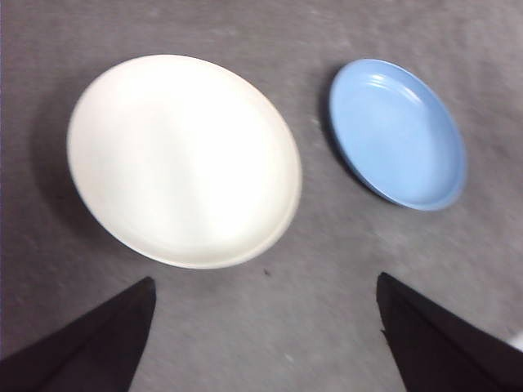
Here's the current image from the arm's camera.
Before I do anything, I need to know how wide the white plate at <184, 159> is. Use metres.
about 0.205 m
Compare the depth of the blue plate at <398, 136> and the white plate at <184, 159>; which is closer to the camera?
the white plate
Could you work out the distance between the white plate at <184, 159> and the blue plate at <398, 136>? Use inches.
about 11.1 in
